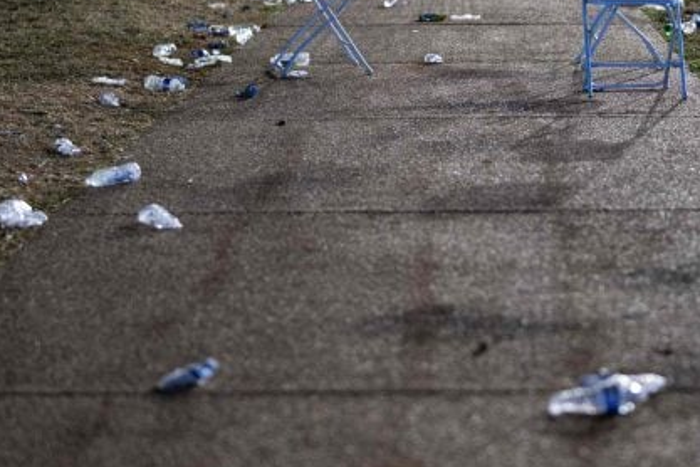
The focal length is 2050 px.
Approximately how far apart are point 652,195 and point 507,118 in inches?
87.0

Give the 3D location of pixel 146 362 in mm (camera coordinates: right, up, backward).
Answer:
(-562, -356, -5787)

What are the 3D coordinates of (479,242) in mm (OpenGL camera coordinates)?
(454, -33, -7203)

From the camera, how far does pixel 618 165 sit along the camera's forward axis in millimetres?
8693

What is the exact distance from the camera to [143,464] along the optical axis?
491cm

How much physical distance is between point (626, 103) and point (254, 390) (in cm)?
549

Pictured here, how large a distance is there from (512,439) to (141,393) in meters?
1.08

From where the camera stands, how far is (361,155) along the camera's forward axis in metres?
9.13

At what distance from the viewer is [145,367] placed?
5.74 metres

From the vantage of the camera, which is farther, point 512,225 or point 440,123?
point 440,123

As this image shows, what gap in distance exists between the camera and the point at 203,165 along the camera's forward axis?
8.94 metres

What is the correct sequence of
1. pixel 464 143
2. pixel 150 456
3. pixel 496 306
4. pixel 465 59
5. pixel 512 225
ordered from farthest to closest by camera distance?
pixel 465 59 > pixel 464 143 > pixel 512 225 > pixel 496 306 > pixel 150 456

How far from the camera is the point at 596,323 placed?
6.02 metres

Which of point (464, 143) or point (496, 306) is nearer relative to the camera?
point (496, 306)

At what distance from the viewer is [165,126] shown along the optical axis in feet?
33.2

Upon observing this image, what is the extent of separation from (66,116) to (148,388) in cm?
510

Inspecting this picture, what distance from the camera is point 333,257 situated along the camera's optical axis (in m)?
7.03

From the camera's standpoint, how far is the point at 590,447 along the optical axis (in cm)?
490

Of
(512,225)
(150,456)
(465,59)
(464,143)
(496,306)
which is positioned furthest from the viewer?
(465,59)

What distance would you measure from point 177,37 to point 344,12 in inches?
92.6

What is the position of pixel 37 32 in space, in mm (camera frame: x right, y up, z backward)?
(-2096, 1355, -14023)

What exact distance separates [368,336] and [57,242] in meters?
1.86

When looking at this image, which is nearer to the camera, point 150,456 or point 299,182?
point 150,456
